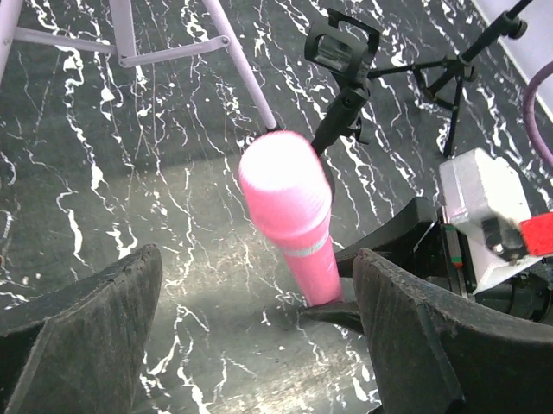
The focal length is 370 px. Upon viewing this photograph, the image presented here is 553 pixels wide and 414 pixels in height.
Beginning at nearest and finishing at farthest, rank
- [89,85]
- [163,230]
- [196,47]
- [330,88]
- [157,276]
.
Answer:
[157,276] → [196,47] → [163,230] → [89,85] → [330,88]

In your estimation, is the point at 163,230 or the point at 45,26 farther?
the point at 45,26

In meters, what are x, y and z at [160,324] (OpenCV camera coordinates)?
(-0.118, 0.120, 0.374)

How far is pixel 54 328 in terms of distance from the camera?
71mm

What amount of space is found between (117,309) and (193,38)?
0.49m

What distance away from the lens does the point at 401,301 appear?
100mm

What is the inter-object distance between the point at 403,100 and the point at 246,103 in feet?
0.81

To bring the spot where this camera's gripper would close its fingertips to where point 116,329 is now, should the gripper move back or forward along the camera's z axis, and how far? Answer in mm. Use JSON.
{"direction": "back", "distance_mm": 47}

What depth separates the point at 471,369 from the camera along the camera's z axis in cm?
6.8

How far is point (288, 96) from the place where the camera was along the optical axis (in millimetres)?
519

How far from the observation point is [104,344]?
0.310ft

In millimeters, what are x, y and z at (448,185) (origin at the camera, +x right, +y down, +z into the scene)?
(95, -12, 211)

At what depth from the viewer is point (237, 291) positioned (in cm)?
40.7

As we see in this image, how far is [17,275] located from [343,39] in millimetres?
366

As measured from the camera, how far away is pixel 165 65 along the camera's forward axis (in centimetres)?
48.4

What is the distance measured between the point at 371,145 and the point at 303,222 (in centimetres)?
37.1

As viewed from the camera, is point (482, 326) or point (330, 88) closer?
point (482, 326)

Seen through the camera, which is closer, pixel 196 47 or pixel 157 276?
pixel 157 276

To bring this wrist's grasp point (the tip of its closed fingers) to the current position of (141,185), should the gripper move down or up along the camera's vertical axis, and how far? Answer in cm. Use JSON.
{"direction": "up", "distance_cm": 4.4}

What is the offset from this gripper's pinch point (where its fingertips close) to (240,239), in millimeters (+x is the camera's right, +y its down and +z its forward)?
(-33, 18, 280)

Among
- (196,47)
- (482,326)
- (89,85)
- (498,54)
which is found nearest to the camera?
(482,326)

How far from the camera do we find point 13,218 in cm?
37.0

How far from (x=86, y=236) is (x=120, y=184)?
2.70 inches

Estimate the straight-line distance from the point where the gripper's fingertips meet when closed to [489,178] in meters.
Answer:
0.13

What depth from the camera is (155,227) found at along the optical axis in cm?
40.7

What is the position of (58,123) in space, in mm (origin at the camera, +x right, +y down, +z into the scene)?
(-250, -96, 417)

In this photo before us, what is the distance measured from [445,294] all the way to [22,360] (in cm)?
9.5
